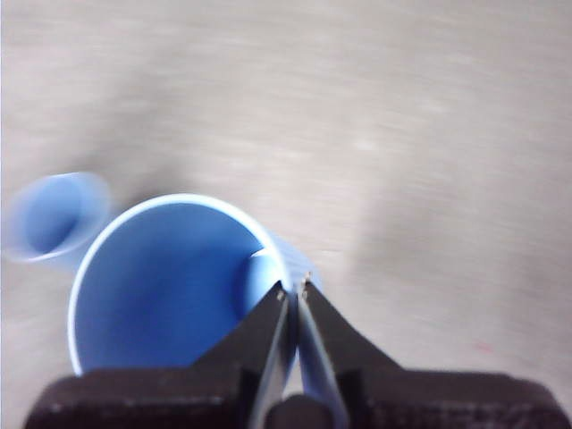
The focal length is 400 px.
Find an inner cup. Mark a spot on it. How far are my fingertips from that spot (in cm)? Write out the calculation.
Where the fingertips would meet: pixel (292, 291), depth ≈ 13.4 cm
Inner cup: pixel (165, 283), depth ≈ 18.4 cm
Ahead = object depth - fingertip depth = 18.4 - 13.4 = 5.0 cm
Right of the fingertips ≈ -5.8 cm
Down from the fingertips ≈ 0.6 cm
Distance = √(ahead² + right² + down²) = √(5.0² + (-5.8)² + 0.6²) = 7.7 cm
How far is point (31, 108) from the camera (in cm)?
57.7
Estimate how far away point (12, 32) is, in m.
0.671
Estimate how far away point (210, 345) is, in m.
0.201
